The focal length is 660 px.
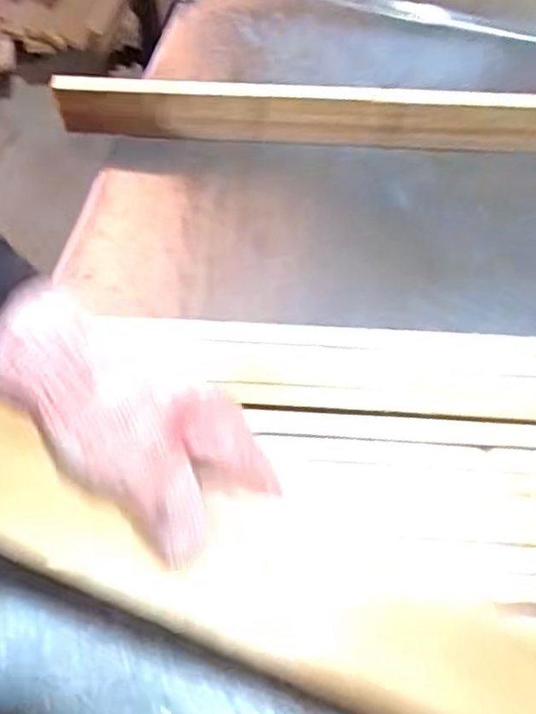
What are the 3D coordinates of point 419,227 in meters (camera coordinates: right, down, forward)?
(0.134, -0.116, 0.583)

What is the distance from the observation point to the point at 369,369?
0.470 m

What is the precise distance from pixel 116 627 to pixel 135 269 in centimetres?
28.1

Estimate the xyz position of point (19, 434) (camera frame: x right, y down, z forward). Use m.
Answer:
(-0.117, 0.036, 0.310)

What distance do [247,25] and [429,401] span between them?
1.470ft

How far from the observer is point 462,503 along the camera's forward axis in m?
0.441

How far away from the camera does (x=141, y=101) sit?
1.880 ft

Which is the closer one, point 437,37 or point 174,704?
point 174,704

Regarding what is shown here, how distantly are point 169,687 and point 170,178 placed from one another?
0.406 metres

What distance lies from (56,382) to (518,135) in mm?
494

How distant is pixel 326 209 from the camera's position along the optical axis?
57.7 cm

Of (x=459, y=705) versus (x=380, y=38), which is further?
(x=380, y=38)

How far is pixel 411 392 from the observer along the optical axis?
46.5 centimetres

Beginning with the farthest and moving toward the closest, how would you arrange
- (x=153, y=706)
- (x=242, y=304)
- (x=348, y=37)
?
(x=348, y=37) → (x=242, y=304) → (x=153, y=706)

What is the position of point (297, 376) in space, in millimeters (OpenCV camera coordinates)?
(20, 13, 467)

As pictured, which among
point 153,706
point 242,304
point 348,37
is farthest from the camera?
point 348,37

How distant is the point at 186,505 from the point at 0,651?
256 mm

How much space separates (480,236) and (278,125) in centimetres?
20.7

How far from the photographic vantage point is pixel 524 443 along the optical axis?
0.456m

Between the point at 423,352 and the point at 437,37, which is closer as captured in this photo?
the point at 423,352

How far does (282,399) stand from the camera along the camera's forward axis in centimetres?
46.3

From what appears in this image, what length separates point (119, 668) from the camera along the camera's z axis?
17.83 inches

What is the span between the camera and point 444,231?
585mm
